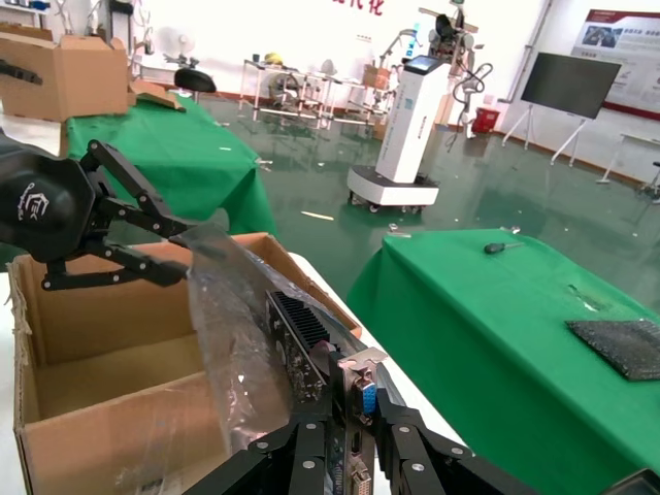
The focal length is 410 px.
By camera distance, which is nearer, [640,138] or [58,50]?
[58,50]

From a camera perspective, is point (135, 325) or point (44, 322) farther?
point (135, 325)

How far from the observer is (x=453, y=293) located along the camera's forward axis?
0.921m

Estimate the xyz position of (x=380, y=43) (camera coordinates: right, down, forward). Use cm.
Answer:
(70.5, -304.7, 593.3)

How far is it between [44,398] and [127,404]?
0.808 feet

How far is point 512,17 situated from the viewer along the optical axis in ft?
21.397

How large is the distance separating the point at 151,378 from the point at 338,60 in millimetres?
6011

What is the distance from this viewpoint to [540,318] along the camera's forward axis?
2.968 feet

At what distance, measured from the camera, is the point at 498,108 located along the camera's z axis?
718.5 centimetres

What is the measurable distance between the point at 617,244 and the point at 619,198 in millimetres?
2193

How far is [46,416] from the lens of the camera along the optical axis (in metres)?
0.453

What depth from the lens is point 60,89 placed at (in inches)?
51.25

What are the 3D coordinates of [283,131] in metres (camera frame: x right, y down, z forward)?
(-0.597, -1.440, 4.906)

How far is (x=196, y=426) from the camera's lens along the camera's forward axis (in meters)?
0.365

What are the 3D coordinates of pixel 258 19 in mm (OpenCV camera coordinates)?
(-935, -2923, 5070)

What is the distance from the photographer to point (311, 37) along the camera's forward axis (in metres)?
5.469

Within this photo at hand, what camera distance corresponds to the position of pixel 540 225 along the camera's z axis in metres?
3.842

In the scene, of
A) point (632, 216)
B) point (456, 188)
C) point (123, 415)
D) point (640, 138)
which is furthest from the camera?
point (640, 138)

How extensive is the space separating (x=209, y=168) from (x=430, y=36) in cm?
251.5

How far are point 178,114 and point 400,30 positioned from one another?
17.274 ft

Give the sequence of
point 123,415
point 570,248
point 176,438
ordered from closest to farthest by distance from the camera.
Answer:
1. point 123,415
2. point 176,438
3. point 570,248

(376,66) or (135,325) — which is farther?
(376,66)

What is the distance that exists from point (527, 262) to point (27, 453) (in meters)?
1.188
